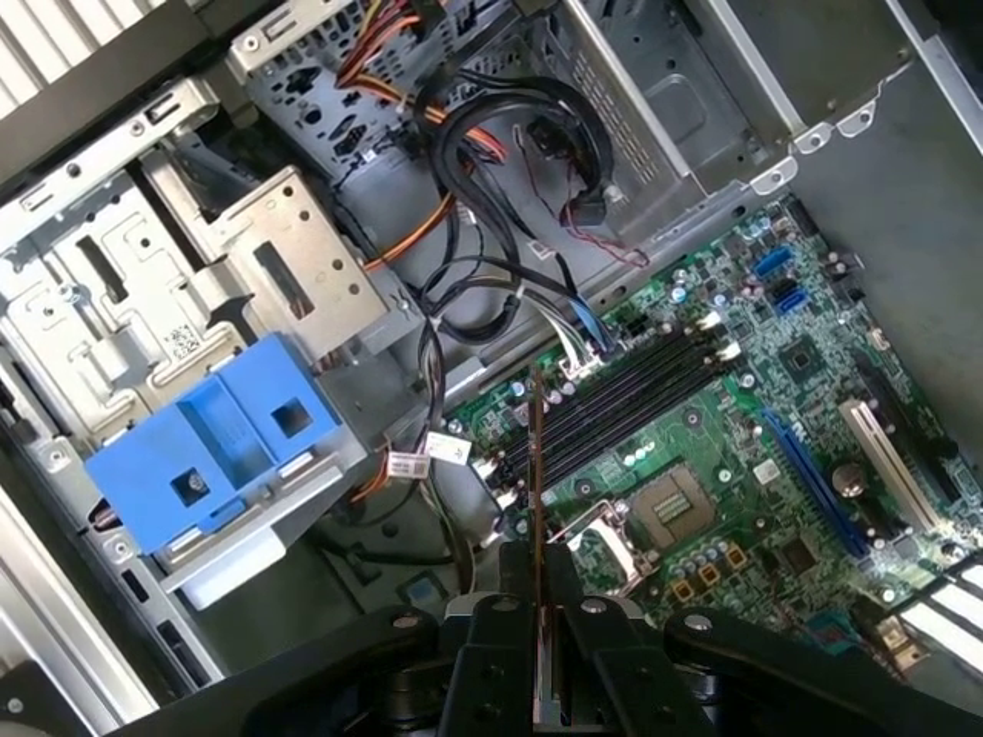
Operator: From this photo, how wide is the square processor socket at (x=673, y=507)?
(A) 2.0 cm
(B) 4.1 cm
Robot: (B)
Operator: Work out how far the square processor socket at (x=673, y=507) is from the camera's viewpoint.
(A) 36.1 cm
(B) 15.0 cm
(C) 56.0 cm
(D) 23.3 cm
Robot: (A)
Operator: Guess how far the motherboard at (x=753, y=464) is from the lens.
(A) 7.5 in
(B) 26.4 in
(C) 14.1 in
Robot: (C)
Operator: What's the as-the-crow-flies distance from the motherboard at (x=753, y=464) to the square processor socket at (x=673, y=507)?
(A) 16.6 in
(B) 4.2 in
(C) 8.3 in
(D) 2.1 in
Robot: (D)
